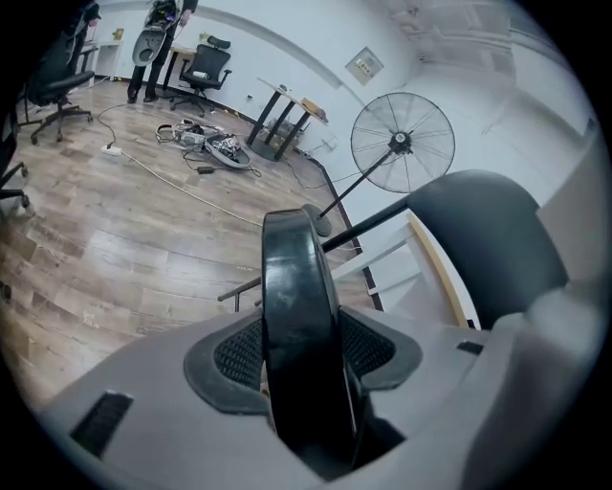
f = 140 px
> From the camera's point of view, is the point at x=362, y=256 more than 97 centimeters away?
no
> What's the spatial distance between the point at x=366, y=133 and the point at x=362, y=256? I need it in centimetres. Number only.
94.6
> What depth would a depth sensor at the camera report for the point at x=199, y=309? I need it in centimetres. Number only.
52.3
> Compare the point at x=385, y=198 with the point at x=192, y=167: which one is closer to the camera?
point at x=192, y=167
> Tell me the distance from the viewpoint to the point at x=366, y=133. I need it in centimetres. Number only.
89.6
